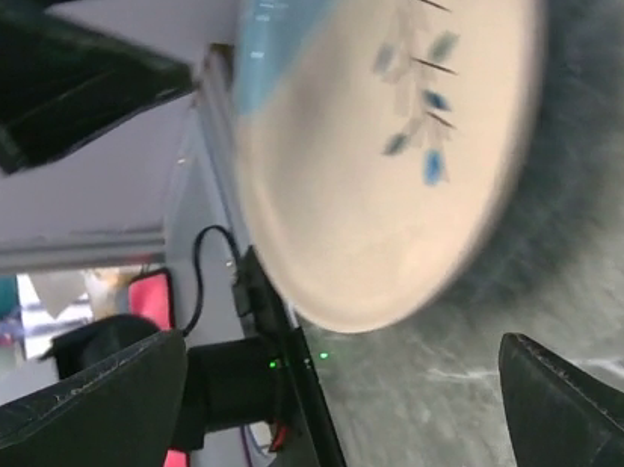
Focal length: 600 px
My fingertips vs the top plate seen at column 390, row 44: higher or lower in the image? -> Lower.
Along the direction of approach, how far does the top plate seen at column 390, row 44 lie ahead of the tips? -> ~13.4 cm.
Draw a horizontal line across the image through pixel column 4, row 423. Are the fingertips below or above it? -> Above.
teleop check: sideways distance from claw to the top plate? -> Right 1.6 cm.
